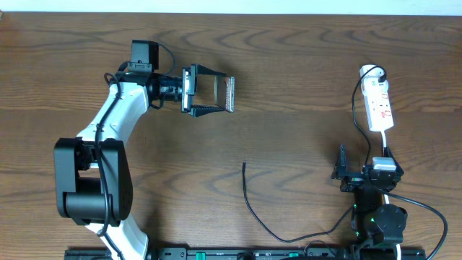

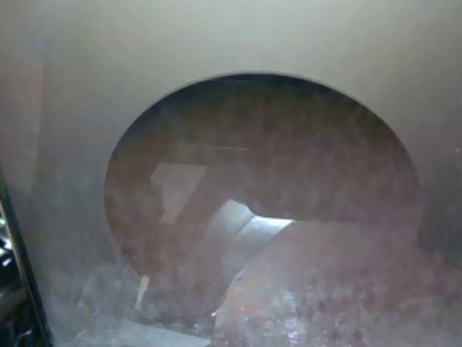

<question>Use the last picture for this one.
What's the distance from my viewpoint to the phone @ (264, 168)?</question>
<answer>3.0 inches</answer>
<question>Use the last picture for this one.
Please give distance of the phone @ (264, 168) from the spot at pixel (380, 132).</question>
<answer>0.7 inches</answer>
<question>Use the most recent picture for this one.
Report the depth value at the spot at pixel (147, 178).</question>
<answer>3.0 inches</answer>
